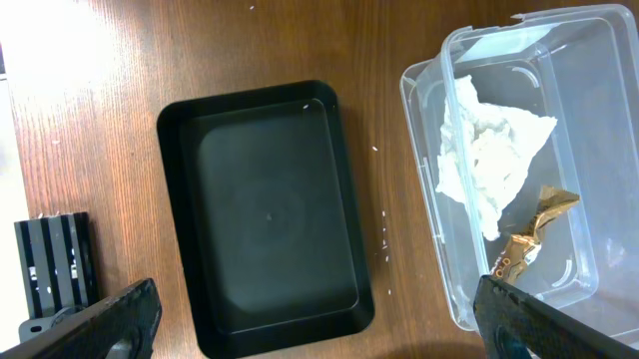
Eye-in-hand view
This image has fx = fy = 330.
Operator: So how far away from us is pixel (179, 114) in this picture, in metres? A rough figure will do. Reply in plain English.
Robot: The distance between the lens and pixel (179, 114) is 0.36 metres.
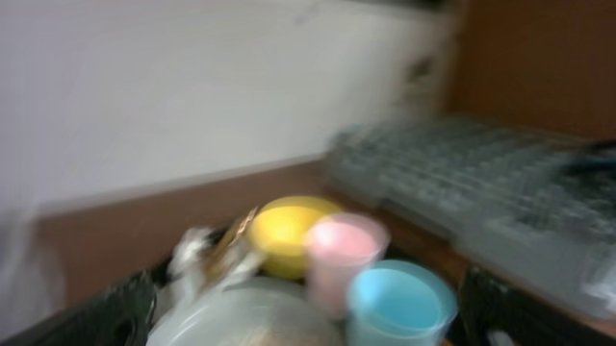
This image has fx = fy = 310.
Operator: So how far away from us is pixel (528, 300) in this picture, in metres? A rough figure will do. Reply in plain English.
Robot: The distance between the lens and pixel (528, 300) is 0.07 metres.
